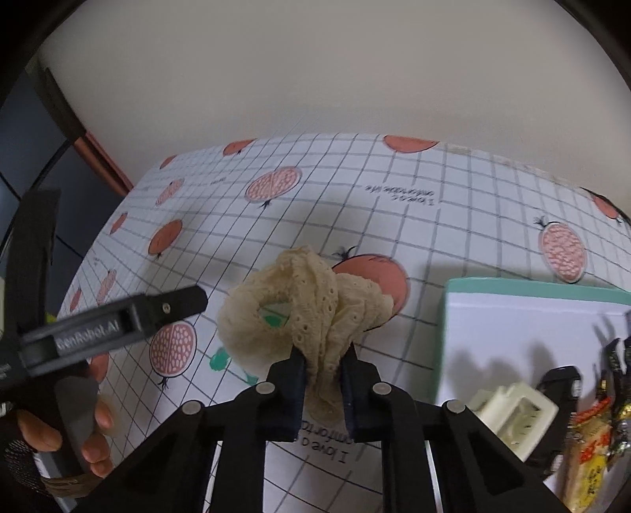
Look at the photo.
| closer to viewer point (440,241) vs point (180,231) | point (440,241) |
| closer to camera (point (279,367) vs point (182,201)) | point (279,367) |
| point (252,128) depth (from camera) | 388 mm |
